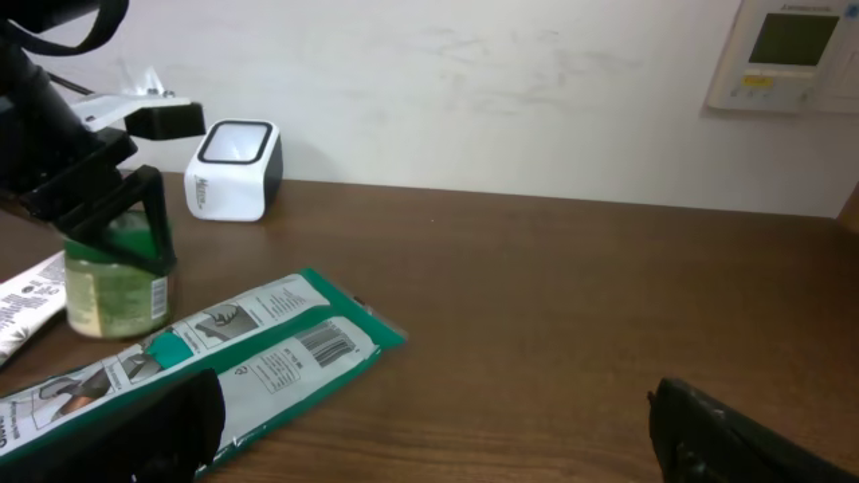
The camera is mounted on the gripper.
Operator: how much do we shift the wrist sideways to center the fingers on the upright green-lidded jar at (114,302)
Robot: 0.214 metres left.
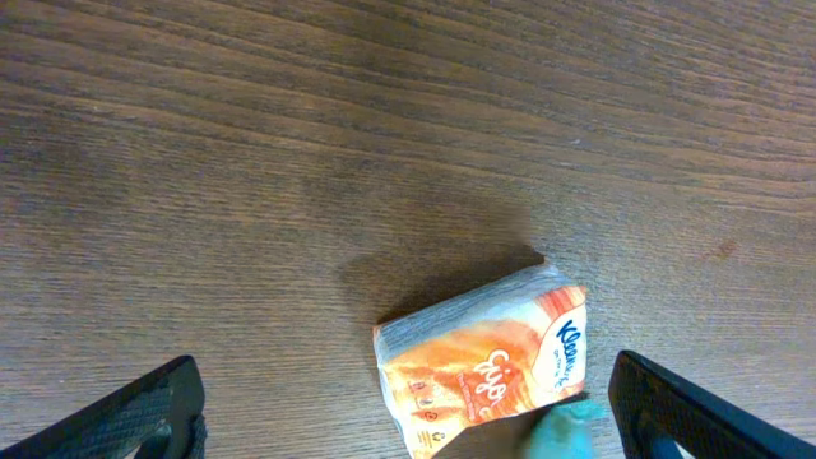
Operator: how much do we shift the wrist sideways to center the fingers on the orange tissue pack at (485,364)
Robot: 0.027 metres right.
